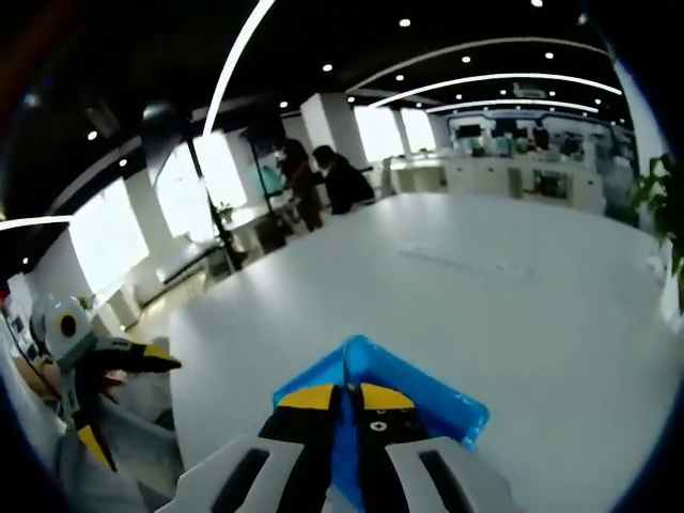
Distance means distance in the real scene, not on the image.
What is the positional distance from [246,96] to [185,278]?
10.573 feet

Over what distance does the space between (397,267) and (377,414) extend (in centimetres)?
41.9

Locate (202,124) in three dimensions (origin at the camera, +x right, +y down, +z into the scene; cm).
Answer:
(-246.4, -257.7, 271.2)

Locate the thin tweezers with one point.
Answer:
(344, 376)

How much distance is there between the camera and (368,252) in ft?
1.901

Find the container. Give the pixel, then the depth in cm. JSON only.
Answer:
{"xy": [449, 410], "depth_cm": 16.6}

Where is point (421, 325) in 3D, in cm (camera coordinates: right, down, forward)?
(11.2, 7.6, 31.1)

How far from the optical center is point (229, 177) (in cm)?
332.6

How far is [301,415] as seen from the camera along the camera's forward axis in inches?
2.78

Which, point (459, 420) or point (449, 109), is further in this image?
point (449, 109)

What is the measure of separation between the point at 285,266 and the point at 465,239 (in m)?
0.494

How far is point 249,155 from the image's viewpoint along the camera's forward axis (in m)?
1.638

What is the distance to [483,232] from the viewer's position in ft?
1.678

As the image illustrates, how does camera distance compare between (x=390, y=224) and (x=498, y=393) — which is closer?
(x=498, y=393)

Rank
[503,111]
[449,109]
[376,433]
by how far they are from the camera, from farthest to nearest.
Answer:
[449,109]
[503,111]
[376,433]

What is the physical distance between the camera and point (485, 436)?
0.144m

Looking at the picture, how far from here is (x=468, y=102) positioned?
11.866 ft

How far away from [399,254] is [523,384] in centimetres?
39.7

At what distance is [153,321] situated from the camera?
88.46 inches
